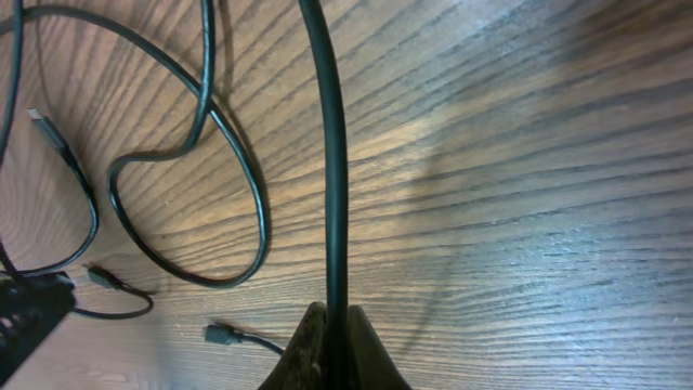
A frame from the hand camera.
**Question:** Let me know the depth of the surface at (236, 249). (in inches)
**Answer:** I'd say 8.2 in.

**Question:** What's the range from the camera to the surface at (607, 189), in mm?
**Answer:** 105 mm from the camera.

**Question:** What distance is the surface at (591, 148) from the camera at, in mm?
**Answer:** 102 mm.

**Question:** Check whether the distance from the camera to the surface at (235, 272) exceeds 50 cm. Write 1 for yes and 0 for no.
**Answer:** 0

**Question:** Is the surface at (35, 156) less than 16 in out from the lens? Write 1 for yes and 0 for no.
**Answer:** 1

